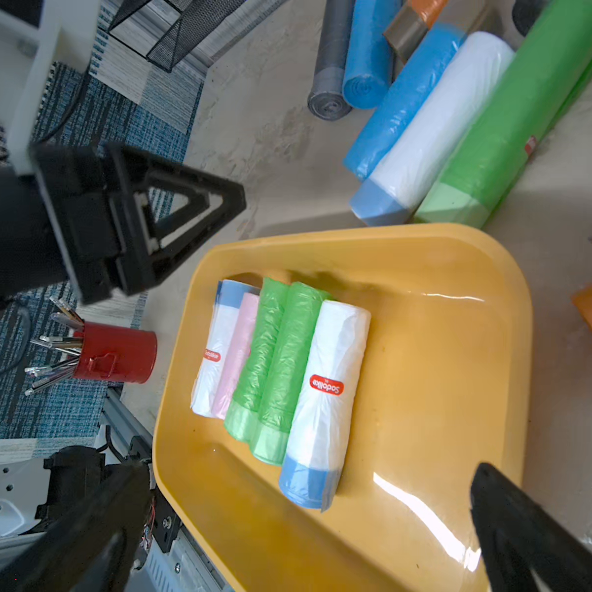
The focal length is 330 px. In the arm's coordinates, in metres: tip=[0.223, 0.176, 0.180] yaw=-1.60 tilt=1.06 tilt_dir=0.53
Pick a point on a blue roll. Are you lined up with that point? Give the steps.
Blue roll: at (421, 75)
Going straight down, the gripper lands at: (495, 457)
Offset right in the picture ≈ 0.006 m, ignoring height (the point only appears left of the landing spot because of the viewpoint)
Offset up in the picture ≈ 0.266 m
Picture right, in the arm's axes = (cos(yaw), sin(yaw)) = (cos(-1.60), sin(-1.60)) = (-0.029, -1.000)
Picture up, in the arm's axes = (-sin(yaw), cos(yaw)) = (1.000, -0.029)
Move = offset right × picture right + offset up × picture up = 0.006 × (-0.029, -1.000) + 0.266 × (1.000, -0.029) = (0.266, -0.014) m
Target = tip + move = (0.223, 0.176) + (0.266, -0.014) = (0.489, 0.162) m
Distance to move = √(0.266² + (-0.014)²) = 0.266 m
Lined up (within 0.02 m)? 0.266 ≥ 0.02, so no
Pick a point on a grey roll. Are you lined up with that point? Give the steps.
Grey roll: at (329, 105)
Going straight down, the gripper lands at: (495, 457)
Offset right in the picture ≈ -0.103 m
Offset up in the picture ≈ 0.334 m
Picture right, in the arm's axes = (cos(yaw), sin(yaw)) = (cos(-1.60), sin(-1.60)) = (-0.029, -1.000)
Picture up, in the arm's axes = (-sin(yaw), cos(yaw)) = (1.000, -0.029)
Move = offset right × picture right + offset up × picture up = -0.103 × (-0.029, -1.000) + 0.334 × (1.000, -0.029) = (0.337, 0.093) m
Target = tip + move = (0.223, 0.176) + (0.337, 0.093) = (0.560, 0.269) m
Distance to move = √(0.337² + 0.093²) = 0.350 m
Lined up (within 0.02 m)? 0.350 ≥ 0.02, so no
